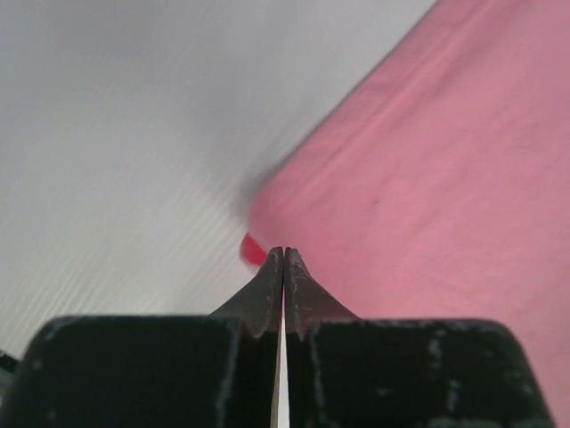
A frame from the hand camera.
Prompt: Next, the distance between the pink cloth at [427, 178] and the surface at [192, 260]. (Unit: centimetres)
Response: around 15.5 centimeters

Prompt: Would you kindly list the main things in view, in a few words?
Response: Pink cloth, pale surface, dark gripper jaws

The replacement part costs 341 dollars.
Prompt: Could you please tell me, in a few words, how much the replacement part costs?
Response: 341 dollars

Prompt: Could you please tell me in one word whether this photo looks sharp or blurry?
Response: Blurry

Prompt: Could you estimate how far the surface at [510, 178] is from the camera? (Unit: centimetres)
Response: around 20.6 centimeters

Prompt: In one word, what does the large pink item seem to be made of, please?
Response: Fabric

